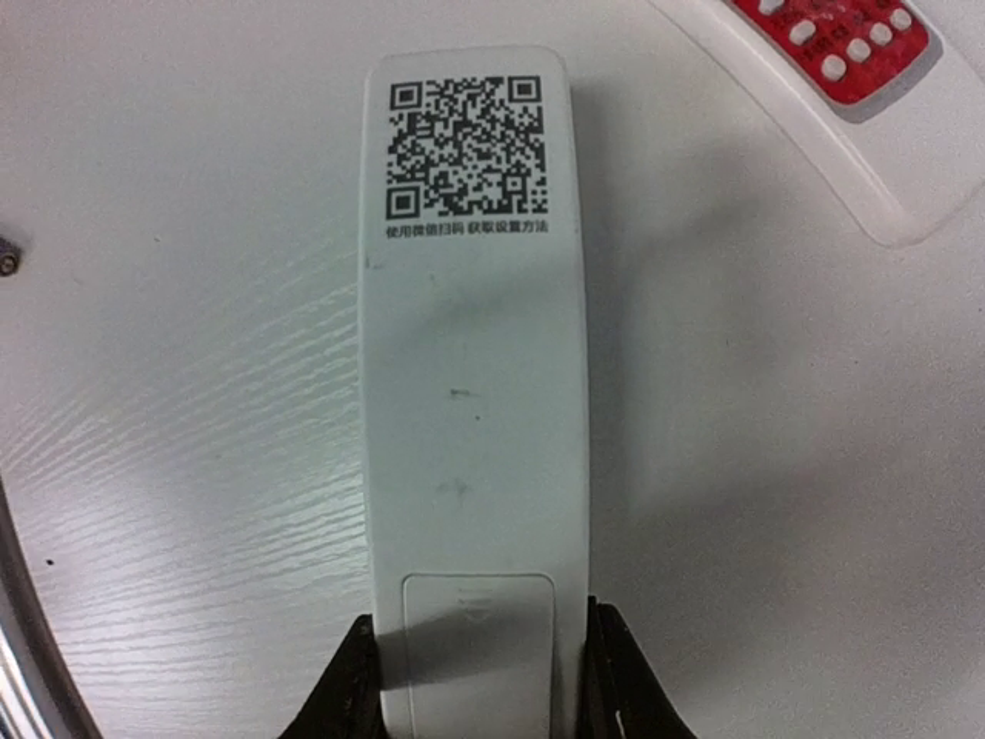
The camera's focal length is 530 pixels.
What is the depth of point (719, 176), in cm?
10.0
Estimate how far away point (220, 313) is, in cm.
12.5
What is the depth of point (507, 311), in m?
0.079
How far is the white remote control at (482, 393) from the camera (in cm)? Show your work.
Physical span ≈ 3.4 cm
Edges: (362, 396), (587, 392)
Apparent span = √((587 − 362)² + (396 − 392)²) = 225 px
Distance = focal length × physical span / apparent span = 530 × 3.4 / 225 = 8.0 cm
